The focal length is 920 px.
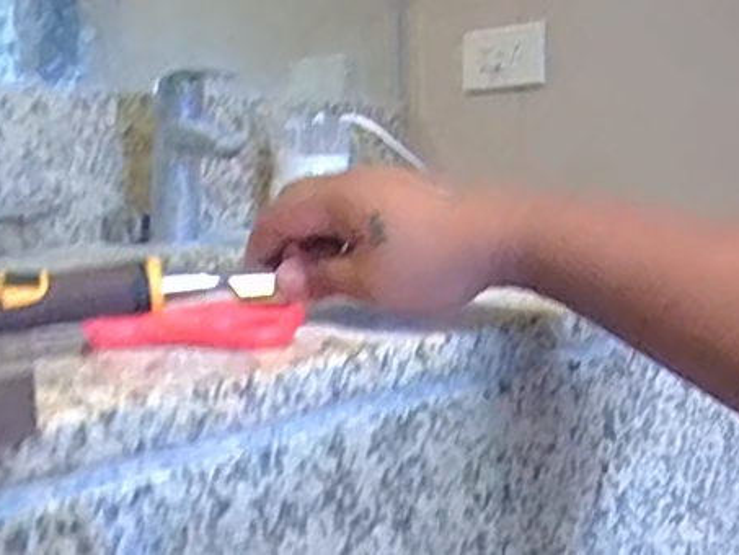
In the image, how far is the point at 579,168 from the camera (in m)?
1.091

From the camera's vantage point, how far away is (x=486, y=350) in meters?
0.435

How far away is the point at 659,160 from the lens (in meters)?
1.013

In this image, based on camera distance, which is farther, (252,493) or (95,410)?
(252,493)

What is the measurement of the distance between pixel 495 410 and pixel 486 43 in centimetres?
72.8

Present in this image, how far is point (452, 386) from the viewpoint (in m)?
0.422

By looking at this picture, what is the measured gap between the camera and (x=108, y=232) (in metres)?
0.939

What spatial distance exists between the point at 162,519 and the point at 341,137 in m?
0.765

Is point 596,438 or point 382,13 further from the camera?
point 382,13

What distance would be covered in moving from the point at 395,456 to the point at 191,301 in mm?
124

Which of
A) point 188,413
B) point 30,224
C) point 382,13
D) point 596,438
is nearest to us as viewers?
point 188,413

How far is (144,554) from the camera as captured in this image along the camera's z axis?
0.322 m

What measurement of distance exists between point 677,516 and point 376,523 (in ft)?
0.865

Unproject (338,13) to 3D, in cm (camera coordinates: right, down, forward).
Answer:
(-4.3, -37.1, 129.2)

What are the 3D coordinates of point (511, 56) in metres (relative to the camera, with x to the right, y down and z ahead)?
(0.167, -0.260, 1.073)

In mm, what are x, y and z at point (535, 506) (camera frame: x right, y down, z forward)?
(87, 119, 474)

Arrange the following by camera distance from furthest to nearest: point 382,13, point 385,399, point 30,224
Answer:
point 382,13
point 30,224
point 385,399

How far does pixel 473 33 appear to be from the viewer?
1.100 m

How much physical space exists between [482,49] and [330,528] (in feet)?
2.672

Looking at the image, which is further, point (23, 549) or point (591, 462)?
point (591, 462)

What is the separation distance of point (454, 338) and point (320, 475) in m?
0.092

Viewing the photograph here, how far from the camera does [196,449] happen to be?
1.092 feet

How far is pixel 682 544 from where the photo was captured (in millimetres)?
581
